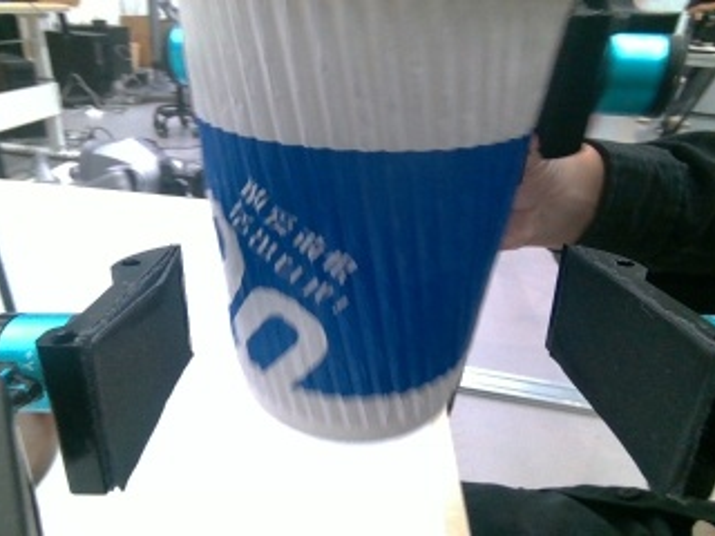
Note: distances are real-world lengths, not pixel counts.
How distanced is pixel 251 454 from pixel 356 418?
0.18 m

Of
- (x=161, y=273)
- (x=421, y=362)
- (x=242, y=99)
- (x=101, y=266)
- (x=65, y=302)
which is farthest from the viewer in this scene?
(x=101, y=266)

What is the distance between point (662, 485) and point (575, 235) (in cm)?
18.8

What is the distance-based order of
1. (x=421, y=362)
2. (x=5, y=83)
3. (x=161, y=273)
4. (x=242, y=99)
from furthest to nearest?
(x=5, y=83)
(x=161, y=273)
(x=421, y=362)
(x=242, y=99)

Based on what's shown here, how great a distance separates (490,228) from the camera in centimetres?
7.5

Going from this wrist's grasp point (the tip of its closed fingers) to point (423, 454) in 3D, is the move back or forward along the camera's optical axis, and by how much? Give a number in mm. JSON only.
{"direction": "forward", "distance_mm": 144}

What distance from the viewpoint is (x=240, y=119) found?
0.204ft

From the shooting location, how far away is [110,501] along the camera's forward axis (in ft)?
0.70

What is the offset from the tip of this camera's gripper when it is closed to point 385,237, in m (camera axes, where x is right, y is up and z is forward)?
(0.002, 0.012, -0.046)

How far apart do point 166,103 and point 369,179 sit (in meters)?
3.70

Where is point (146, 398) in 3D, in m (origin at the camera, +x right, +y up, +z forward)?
(-0.042, -0.026, 0.094)

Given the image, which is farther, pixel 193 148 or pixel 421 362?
pixel 193 148

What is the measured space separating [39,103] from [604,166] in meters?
2.69

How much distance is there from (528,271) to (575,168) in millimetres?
1886

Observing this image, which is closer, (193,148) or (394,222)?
(394,222)

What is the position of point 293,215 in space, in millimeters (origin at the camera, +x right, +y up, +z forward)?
(-9, 7, 67)

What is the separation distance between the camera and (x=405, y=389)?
8.4 cm

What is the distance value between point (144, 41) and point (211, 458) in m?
4.15

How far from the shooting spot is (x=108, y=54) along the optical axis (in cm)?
325.4

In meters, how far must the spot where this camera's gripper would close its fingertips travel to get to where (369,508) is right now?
0.15

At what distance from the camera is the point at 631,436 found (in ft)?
0.32

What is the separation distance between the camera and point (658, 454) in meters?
0.09

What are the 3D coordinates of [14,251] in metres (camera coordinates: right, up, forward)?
(-0.292, 0.014, 0.392)

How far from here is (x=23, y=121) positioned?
6.983 feet

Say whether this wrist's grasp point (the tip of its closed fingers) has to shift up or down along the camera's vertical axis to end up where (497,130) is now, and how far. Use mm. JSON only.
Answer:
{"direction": "up", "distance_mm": 25}

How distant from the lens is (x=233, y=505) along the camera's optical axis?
21.9 centimetres
